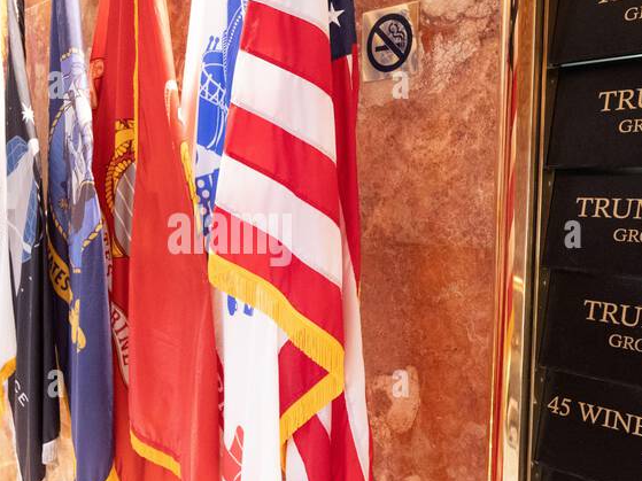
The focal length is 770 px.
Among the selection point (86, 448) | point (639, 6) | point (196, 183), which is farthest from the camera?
point (86, 448)

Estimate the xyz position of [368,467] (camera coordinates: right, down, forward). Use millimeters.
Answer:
(81, 410, 1381)

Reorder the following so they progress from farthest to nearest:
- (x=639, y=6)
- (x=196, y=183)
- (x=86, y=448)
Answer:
(x=86, y=448) → (x=196, y=183) → (x=639, y=6)

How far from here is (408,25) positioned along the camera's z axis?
5.09 feet

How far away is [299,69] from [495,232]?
443 mm

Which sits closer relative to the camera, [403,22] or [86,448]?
[403,22]

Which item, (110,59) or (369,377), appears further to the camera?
(110,59)

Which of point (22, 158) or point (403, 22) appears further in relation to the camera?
point (22, 158)

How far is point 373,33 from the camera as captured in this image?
5.30ft

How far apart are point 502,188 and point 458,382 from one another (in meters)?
0.36

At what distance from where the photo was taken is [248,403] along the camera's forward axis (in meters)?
1.37

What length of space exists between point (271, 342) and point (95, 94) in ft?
3.17

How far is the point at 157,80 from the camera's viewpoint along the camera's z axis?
5.59 ft

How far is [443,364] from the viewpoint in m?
1.48

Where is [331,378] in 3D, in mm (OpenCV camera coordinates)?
(14, 239, 1326)

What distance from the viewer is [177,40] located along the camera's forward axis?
2.15m

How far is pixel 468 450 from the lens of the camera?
4.72ft

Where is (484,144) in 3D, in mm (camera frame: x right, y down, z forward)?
(280, -166, 1417)

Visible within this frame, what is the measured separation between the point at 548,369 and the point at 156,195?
88 centimetres

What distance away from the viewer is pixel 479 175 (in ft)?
4.68

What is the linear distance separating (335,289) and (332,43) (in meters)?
0.45

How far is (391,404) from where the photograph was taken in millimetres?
1584

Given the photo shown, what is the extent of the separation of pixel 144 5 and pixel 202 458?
3.33ft
